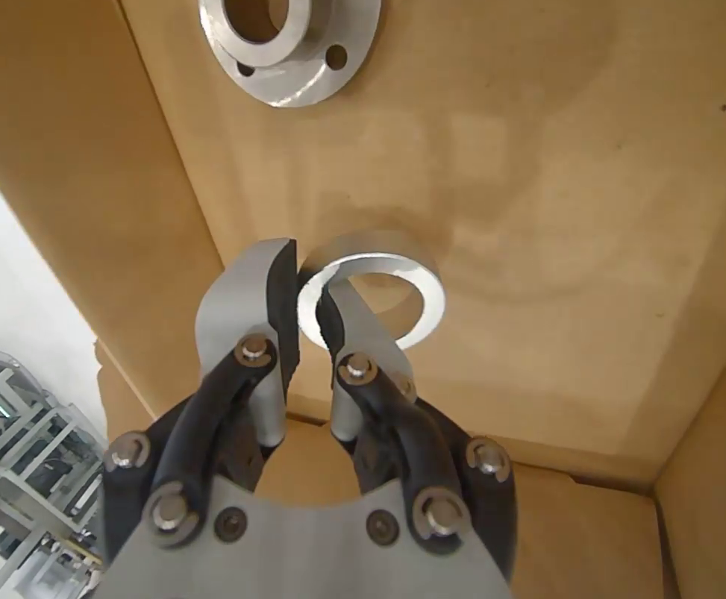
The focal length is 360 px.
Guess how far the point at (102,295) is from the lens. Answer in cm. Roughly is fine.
around 12 cm
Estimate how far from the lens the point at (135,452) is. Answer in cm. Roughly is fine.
around 7 cm
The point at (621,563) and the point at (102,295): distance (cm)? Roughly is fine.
around 24 cm
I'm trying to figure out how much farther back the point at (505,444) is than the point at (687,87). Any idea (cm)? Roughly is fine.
around 10 cm
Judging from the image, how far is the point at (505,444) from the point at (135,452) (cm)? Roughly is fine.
around 18 cm
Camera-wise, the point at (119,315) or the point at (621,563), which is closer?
the point at (119,315)
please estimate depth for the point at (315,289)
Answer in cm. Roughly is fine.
around 13 cm
